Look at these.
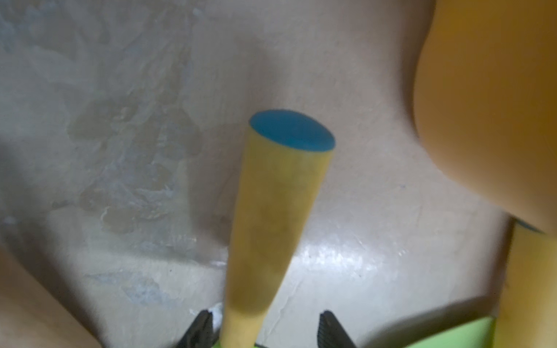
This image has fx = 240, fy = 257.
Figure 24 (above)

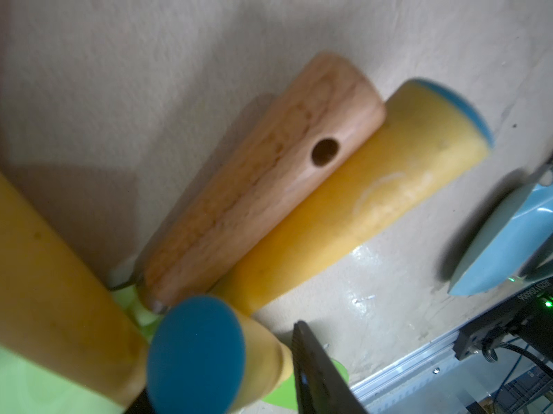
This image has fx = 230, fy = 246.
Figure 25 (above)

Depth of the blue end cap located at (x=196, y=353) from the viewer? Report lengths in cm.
That's 5.2 cm.
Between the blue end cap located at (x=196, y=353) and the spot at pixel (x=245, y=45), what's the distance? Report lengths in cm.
They're about 7.2 cm apart.
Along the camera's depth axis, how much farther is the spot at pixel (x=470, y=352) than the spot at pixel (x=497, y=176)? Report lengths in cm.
16.3 cm more distance.
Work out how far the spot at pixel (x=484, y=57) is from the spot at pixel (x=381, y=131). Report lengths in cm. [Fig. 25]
I get 7.6 cm.
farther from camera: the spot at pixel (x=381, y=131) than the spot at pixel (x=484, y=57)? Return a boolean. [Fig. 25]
false
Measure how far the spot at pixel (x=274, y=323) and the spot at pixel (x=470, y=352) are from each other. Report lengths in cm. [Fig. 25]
Straight line: 31.1 cm.
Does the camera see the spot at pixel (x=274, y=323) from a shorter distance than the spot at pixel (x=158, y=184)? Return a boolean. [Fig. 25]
false
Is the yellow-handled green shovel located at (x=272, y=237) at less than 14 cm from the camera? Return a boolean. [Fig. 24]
true
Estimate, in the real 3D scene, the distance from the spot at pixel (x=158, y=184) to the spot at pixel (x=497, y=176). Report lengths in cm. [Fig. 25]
approx 18.1 cm
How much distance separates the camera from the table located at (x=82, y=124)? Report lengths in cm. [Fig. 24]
The camera is 9.0 cm from the table located at (x=82, y=124).
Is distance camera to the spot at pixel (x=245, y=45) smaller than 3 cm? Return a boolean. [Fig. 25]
false
